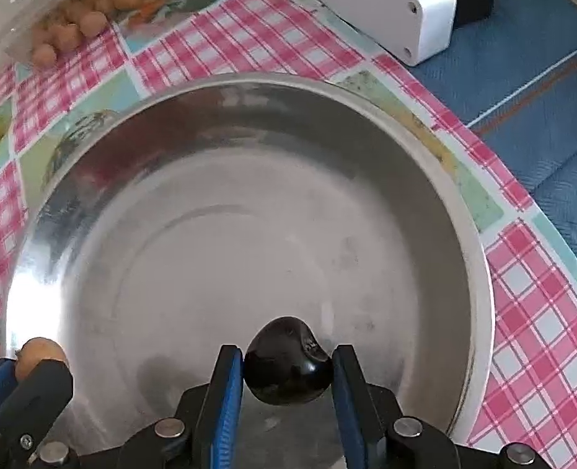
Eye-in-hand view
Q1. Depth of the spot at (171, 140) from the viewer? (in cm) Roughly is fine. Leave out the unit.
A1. 20

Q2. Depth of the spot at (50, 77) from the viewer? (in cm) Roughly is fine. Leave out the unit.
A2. 28

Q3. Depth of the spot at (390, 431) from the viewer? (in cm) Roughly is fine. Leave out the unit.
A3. 7

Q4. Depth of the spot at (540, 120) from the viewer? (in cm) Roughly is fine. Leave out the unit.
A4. 17

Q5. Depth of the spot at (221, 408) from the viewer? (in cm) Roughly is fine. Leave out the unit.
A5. 8

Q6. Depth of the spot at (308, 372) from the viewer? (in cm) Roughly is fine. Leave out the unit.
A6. 11

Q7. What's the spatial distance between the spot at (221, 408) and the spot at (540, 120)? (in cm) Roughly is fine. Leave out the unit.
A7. 21

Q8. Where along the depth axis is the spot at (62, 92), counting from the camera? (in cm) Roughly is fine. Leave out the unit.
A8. 26

